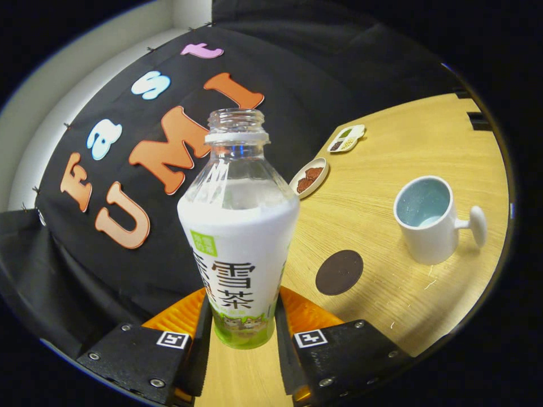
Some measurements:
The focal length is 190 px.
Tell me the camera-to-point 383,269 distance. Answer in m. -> Somewhere near 0.245 metres.
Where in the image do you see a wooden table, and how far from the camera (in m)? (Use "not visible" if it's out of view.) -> 386,169, 0.400 metres
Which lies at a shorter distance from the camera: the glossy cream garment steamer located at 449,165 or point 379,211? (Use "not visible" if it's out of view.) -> not visible
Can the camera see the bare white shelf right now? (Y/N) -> N.
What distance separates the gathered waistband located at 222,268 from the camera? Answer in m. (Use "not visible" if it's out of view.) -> not visible
